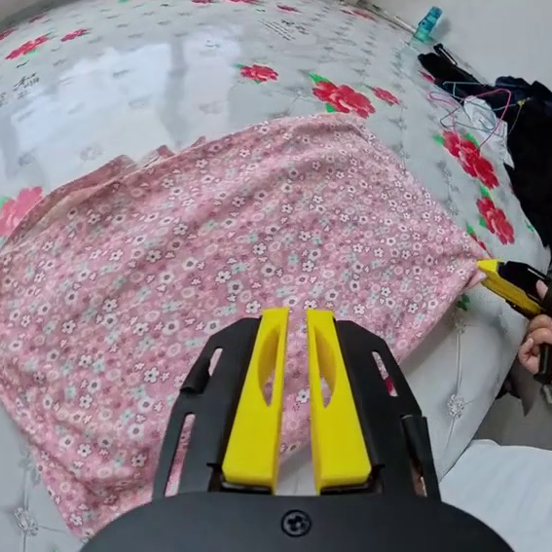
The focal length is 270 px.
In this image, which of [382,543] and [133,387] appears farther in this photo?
[133,387]

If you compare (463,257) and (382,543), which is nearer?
(382,543)

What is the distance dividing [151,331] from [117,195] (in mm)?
156

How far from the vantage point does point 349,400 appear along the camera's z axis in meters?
0.07

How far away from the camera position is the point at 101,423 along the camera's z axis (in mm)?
184

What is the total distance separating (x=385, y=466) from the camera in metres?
0.06

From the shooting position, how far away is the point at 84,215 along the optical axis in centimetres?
25.5

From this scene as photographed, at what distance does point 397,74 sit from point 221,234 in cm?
77.6

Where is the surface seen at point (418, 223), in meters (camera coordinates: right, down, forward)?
(0.190, -0.076, 0.339)

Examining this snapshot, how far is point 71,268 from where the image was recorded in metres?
0.23

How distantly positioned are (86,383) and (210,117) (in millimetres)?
356

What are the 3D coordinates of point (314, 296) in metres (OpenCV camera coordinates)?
(0.038, 0.020, 0.269)

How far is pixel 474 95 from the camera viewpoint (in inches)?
24.96

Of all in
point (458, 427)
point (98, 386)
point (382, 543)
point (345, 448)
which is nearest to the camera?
point (382, 543)

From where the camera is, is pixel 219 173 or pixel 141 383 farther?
pixel 219 173

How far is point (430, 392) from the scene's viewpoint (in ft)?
0.85

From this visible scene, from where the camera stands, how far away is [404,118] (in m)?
0.51

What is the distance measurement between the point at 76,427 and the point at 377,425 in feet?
0.80

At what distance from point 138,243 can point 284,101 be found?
0.34 m

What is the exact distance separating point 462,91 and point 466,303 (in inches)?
31.24

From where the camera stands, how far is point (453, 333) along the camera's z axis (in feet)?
0.99

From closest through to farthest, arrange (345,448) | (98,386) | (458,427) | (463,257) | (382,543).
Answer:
1. (382,543)
2. (345,448)
3. (98,386)
4. (458,427)
5. (463,257)

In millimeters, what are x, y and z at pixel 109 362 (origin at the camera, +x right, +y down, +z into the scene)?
(-143, 68, 203)
